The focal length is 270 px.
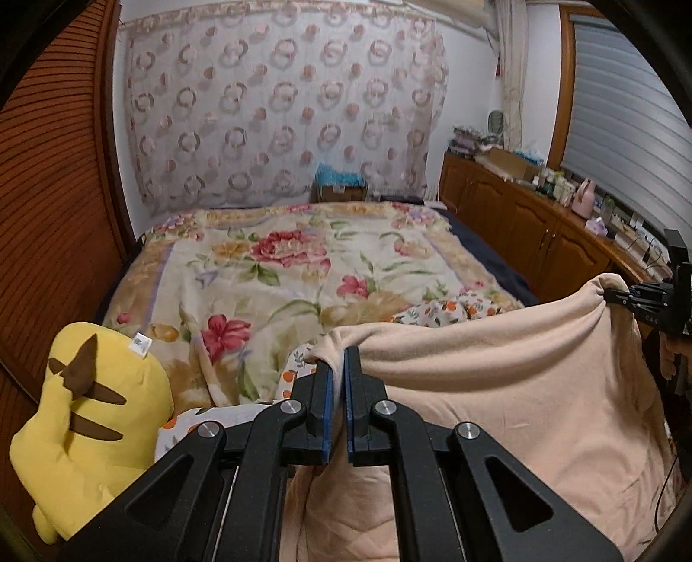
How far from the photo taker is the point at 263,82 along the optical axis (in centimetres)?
123.6

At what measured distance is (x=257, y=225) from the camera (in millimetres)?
1010

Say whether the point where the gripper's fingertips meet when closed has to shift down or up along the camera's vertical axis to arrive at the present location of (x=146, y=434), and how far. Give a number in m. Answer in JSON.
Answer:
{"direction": "down", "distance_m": 0.184}

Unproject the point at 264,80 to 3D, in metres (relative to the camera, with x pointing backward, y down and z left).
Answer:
(-1.227, -1.311, 0.466)

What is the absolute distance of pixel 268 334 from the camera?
57.8 centimetres

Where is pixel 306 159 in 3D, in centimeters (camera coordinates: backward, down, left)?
(-164.3, -88.7, 22.0)

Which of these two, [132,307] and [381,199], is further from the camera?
[381,199]

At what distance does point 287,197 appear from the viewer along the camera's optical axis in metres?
1.77

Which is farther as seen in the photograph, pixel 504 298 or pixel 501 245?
pixel 501 245

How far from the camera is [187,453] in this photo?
0.05 m

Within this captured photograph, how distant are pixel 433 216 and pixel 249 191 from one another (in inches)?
47.64

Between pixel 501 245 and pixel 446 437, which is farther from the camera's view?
pixel 501 245

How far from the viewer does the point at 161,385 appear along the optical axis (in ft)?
1.13

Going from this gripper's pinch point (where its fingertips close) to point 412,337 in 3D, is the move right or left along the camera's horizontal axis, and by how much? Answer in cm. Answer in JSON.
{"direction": "right", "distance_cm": 4.1}

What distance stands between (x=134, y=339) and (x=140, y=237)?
0.80m

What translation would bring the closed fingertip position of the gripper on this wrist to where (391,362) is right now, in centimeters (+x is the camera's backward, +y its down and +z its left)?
(-0.1, 0.1, -2.7)

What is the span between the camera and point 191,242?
0.86 m

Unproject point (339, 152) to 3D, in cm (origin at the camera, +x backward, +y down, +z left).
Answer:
(-165.9, -95.1, -0.4)

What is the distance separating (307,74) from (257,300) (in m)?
1.52

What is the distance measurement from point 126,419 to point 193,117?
1.74 meters

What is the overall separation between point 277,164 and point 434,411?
1.81 meters

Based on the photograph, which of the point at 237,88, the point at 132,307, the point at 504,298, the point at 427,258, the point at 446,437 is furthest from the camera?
the point at 237,88

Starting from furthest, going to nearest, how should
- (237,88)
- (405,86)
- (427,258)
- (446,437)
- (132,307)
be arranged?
(405,86)
(237,88)
(427,258)
(132,307)
(446,437)

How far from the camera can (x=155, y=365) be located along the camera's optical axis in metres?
0.35

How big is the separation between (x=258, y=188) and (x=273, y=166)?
0.18 meters

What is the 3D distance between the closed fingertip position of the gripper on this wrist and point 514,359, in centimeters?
11.6

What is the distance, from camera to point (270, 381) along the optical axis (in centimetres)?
48.5
